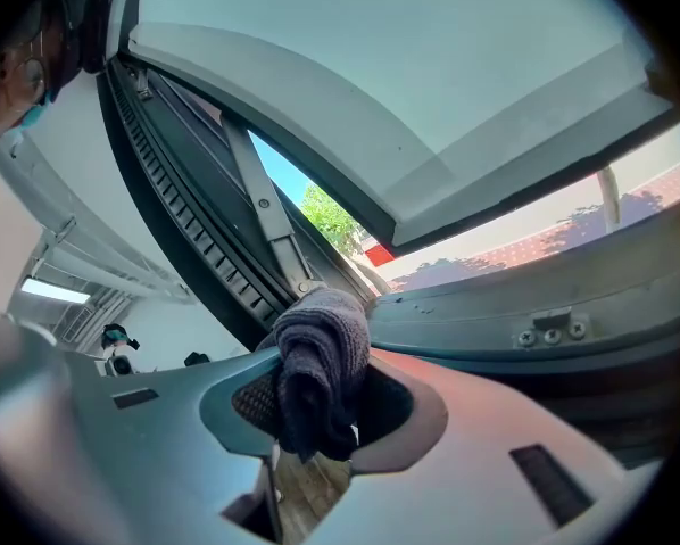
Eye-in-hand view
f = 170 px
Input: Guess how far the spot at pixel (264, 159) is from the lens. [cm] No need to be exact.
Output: 18 cm
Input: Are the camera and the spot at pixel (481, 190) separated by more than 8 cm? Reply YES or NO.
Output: YES
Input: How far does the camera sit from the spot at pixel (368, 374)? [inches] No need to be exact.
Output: 3 in
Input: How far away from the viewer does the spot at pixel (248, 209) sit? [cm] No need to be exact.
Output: 15 cm
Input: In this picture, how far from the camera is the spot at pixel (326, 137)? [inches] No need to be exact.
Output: 7 in
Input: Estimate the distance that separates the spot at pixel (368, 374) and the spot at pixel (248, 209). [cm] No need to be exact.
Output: 17 cm
